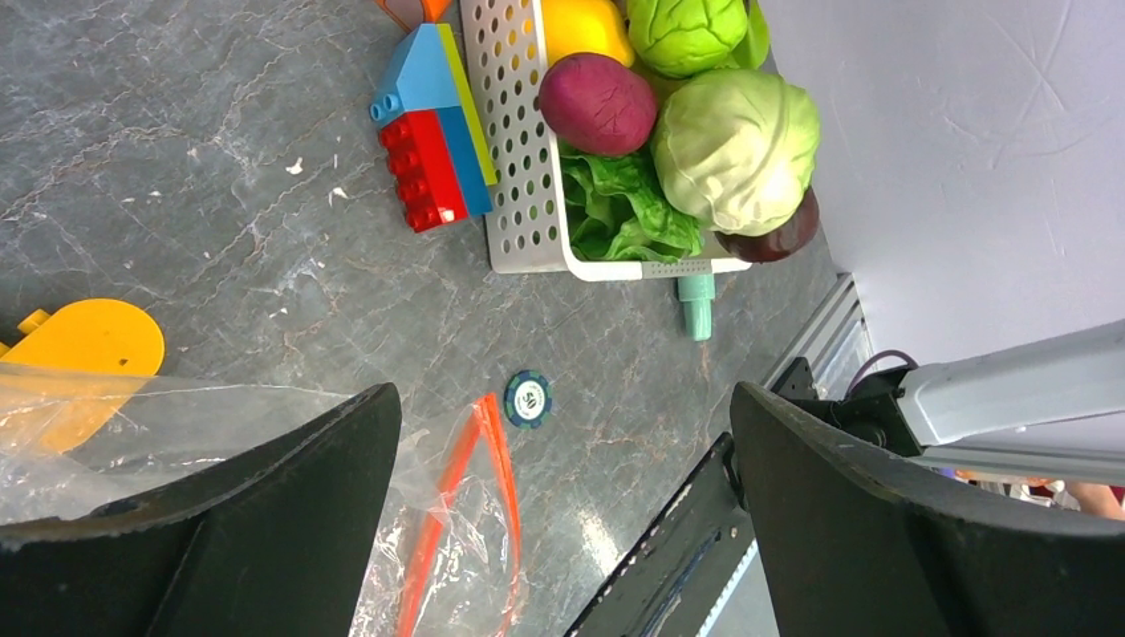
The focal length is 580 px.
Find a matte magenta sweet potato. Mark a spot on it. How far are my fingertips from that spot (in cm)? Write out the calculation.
Where the fingertips would meet: at (564, 392), depth ≈ 14.9 cm
Matte magenta sweet potato: at (596, 96), depth ≈ 27.6 cm
Forward = object depth - fingertip depth = 27.6 - 14.9 = 12.7 cm
Right of the fingertips ≈ 1.4 cm
Down from the fingertips ≈ -12.7 cm
Distance = sqrt(forward^2 + right^2 + down^2) = sqrt(12.7^2 + 1.4^2 + (-12.7)^2) = 18.0 cm
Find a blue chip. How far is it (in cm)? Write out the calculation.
Pixel: (528, 388)
Edges: (528, 370), (528, 427)
Span in pixels = 427 - 370 = 57 px
Physical span ≈ 3.9 cm
Depth = focal length * physical span / span in pixels = 580 * 3.9 / 57 = 39.7 cm
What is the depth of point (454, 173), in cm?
33.0
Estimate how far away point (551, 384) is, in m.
0.411
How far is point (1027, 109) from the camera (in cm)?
60.3
